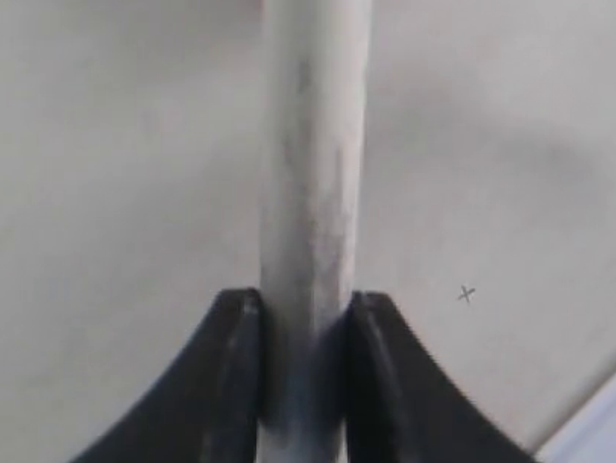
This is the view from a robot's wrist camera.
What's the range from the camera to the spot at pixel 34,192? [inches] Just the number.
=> 13.7
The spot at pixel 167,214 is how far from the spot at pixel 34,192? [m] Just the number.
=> 0.062
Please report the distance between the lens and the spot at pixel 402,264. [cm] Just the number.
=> 36.6
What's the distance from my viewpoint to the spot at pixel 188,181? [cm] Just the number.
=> 35.6
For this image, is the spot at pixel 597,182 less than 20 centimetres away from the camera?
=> no
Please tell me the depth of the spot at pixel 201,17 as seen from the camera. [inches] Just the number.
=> 14.1
